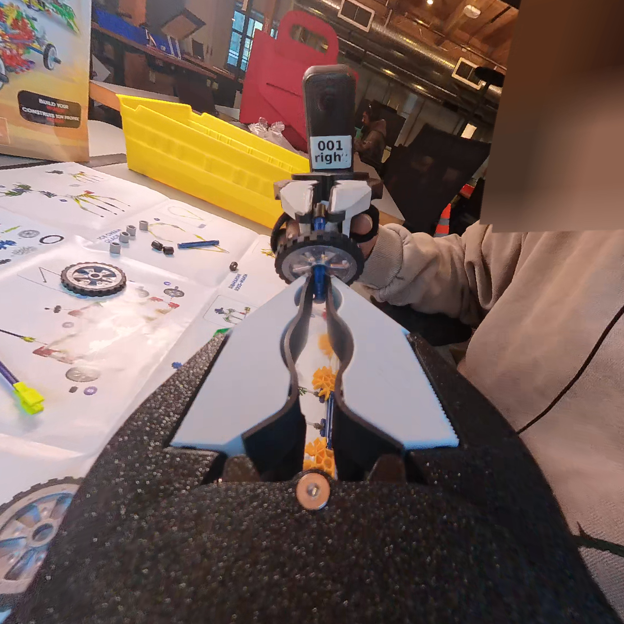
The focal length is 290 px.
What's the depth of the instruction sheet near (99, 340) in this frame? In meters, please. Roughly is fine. 0.22 meters
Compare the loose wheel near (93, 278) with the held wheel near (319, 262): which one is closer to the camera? the held wheel
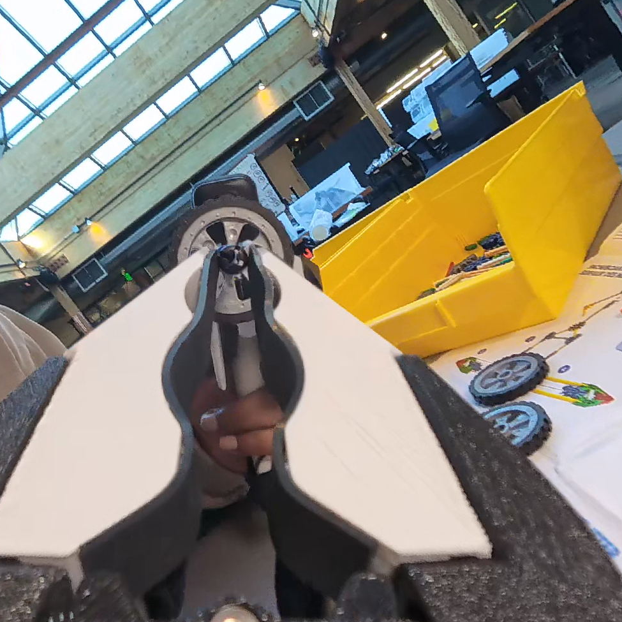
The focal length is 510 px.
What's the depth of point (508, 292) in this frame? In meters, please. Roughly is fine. 0.36 meters
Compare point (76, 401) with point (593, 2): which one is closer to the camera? point (76, 401)
